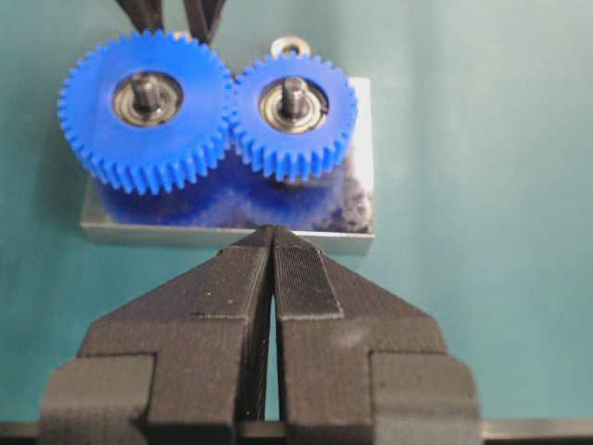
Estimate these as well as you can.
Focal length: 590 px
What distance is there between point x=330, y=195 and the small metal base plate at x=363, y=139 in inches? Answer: 1.6
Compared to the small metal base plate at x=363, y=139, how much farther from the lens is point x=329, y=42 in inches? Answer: 2.2
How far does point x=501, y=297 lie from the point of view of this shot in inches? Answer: 11.9
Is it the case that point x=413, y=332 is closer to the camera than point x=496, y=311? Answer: yes
